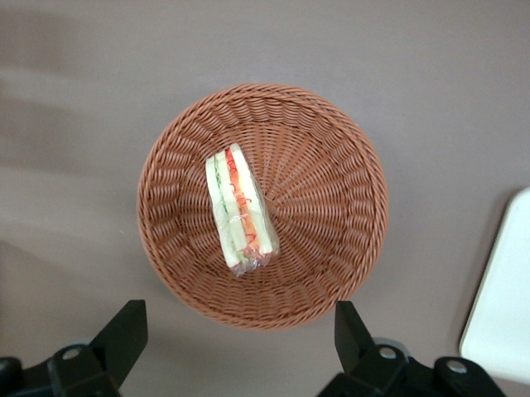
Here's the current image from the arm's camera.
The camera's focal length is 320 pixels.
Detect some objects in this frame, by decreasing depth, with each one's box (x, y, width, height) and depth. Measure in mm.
- white plastic tray: [460, 188, 70, 196], 448 mm
- brown wicker basket: [138, 84, 250, 245], 404 mm
- wrapped sandwich: [205, 144, 74, 131], 310 mm

